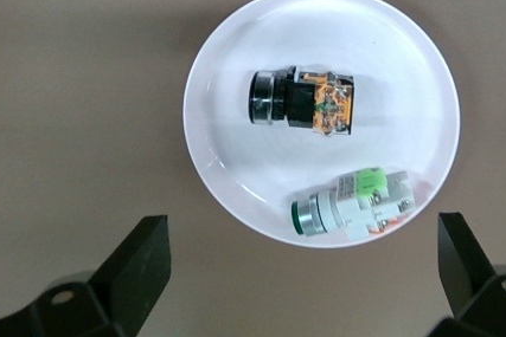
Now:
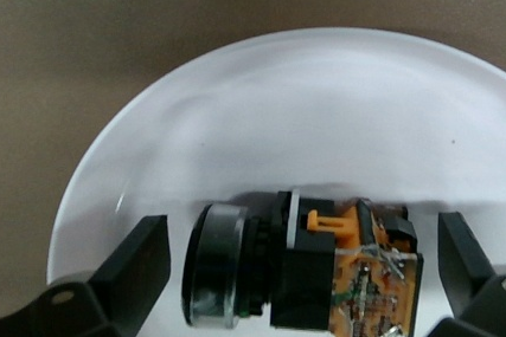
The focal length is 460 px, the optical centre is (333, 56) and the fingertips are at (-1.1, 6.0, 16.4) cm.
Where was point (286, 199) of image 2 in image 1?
[293, 69]
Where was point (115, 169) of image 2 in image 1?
[212, 59]
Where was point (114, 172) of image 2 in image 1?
[212, 60]
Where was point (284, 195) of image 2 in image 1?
[293, 67]
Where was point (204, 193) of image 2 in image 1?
[254, 70]
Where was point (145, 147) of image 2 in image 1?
[226, 47]
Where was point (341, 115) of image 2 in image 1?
[320, 29]
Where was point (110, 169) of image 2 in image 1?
[210, 59]
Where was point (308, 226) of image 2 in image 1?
[304, 78]
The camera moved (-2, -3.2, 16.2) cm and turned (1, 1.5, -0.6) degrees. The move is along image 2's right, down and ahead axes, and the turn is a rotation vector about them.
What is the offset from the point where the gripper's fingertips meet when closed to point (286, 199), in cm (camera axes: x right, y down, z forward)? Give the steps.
Match in image 1: (293, 69)
Lens distortion: small
Without the rotation = (293, 69) rotated by (-1, -1.5, 0.6) degrees = (281, 77)
Shift in y = 77 − 199 = -122 px
Pixels from centre = 77 − 56 = 21 px
Depth = (focal length × move down − pixels from centre × move ahead) / shift = (460 × (-3.2) − 21 × 16.2) / (-122) = (-1472 − 340.2) / (-122) = -1812.2 / (-122) = 14.9 cm
Right of the camera = (x − centre x) × depth / focal length = (286 − 333) × 14.9 / 460 = -1.5 cm
Down from the camera = (y − centre y) × depth / focal length = (199 − 56) × 14.9 / 460 = 4.6 cm
From the fingertips = (right, down, depth) − fingertips = (-1.5, 4.6, 14.9) − (-1.1, 6.0, 16.4) = (-0.4, -1.4, -1.5) cm
Is that point where the fingertips would close? maybe
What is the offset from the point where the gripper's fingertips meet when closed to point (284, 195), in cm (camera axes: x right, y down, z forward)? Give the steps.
Match in image 1: (293, 67)
Lens distortion: small
Without the rotation = (293, 67) rotated by (-1, -1.5, 0.6) degrees = (281, 75)
Shift in y = 75 − 195 = -120 px
Pixels from centre = 75 − 56 = 19 px
Depth = (focal length × move down − pixels from centre × move ahead) / shift = (460 × (-3.2) − 19 × 16.2) / (-120) = (-1472 − 307.8) / (-120) = -1779.8 / (-120) = 14.8 cm
Right of the camera = (x − centre x) × depth / focal length = (284 − 333) × 14.8 / 460 = -1.6 cm
Down from the camera = (y − centre y) × depth / focal length = (195 − 56) × 14.8 / 460 = 4.5 cm
From the fingertips = (right, down, depth) − fingertips = (-1.6, 4.5, 14.8) − (-1.1, 6.0, 16.4) = (-0.5, -1.5, -1.6) cm
Is that point where the fingertips would close? maybe
